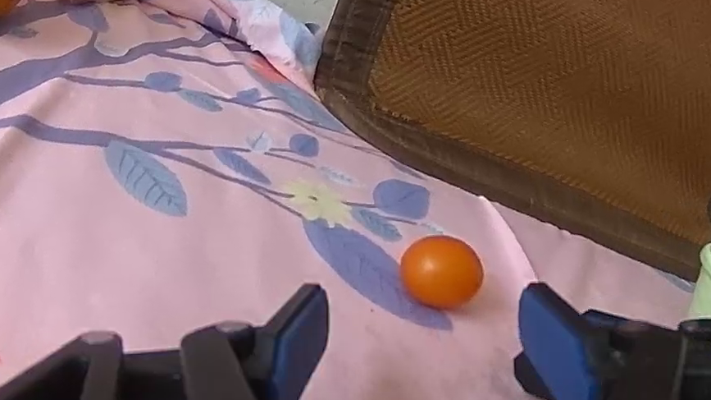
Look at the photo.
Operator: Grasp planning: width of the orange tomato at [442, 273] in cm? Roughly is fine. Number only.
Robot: 3
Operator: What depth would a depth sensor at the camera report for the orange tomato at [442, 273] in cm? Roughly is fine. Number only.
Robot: 23
